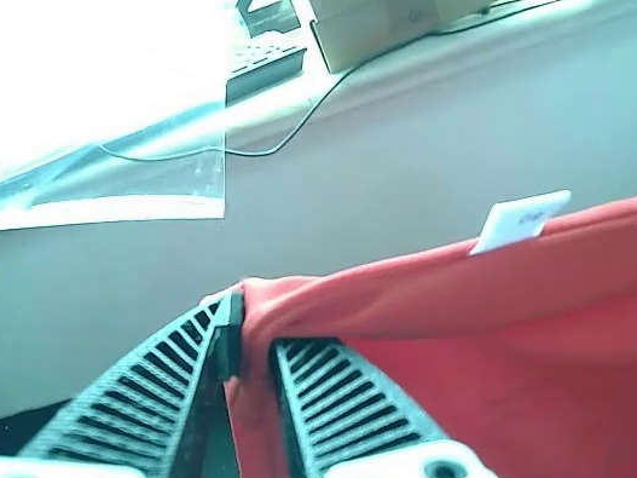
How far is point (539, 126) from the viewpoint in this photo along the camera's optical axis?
49.7cm

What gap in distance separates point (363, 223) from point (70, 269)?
0.303 m

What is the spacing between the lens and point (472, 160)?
508 millimetres

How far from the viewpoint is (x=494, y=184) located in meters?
0.521

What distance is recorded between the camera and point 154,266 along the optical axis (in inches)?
22.00

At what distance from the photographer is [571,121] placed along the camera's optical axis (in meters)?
0.497

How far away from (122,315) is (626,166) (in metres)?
0.521

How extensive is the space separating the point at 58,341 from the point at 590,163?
57.5 centimetres

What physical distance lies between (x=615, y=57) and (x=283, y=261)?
34.5cm

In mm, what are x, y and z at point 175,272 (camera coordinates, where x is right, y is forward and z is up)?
(-147, 563, -35)

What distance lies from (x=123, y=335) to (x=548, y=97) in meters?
0.487

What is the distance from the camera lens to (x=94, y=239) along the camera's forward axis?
1.772ft

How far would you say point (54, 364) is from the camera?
0.621 metres

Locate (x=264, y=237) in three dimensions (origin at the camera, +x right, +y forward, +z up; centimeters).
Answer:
(-5.4, 54.2, 0.1)

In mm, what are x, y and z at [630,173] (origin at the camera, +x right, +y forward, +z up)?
(288, 526, 61)

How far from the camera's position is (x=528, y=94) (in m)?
0.482

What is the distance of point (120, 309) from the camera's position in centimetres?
58.4

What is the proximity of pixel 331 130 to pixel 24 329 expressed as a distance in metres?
0.401
